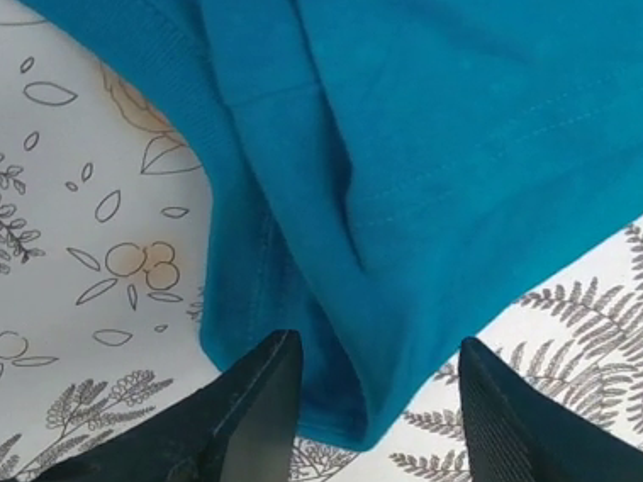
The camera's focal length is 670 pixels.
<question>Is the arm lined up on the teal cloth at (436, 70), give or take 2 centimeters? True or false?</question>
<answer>False</answer>
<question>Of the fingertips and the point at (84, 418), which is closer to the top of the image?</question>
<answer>The fingertips</answer>
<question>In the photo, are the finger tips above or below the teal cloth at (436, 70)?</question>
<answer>Below</answer>
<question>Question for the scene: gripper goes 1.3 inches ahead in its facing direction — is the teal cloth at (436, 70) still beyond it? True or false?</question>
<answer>True</answer>
